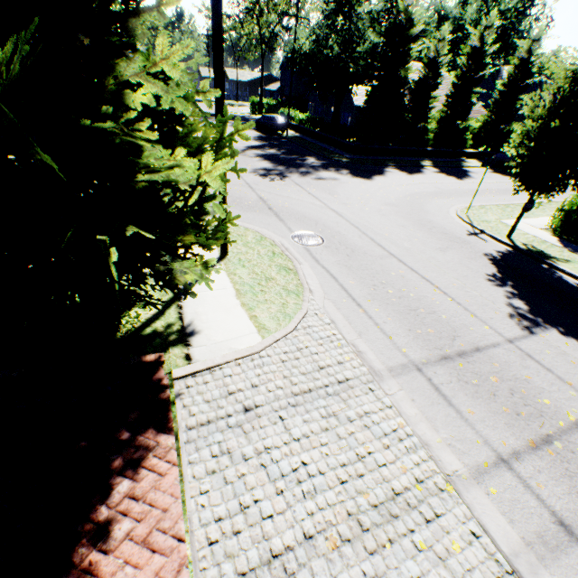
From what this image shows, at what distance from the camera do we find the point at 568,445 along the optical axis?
14.9 feet

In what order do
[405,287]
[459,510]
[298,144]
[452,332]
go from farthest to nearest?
[298,144] > [405,287] > [452,332] > [459,510]

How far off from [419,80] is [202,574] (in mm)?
33600

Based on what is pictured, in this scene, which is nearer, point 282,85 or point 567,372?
point 567,372

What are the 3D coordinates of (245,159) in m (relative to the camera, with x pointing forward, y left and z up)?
(19.17, 2.91, 8.60)

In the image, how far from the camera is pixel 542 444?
4512 millimetres

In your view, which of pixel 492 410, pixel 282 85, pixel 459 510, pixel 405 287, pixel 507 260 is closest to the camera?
pixel 459 510

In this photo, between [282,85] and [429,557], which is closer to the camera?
[429,557]

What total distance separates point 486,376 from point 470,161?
30160 millimetres

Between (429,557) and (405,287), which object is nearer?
(429,557)

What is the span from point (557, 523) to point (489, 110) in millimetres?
38130

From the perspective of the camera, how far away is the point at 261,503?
3.50 meters

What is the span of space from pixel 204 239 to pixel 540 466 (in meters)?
5.75

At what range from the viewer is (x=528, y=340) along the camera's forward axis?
659 centimetres

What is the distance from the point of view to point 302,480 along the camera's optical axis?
3.74 metres

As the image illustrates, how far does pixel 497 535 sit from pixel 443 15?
309ft

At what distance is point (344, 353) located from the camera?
5.66 meters

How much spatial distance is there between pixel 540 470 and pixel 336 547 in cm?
328

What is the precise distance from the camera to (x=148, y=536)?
314 centimetres

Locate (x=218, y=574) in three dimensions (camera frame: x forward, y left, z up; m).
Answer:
(2.98, 0.73, -2.95)

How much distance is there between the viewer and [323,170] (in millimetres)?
18844

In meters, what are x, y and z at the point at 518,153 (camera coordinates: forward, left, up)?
(10.80, -8.59, 5.08)

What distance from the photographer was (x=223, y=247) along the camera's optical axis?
26.3ft
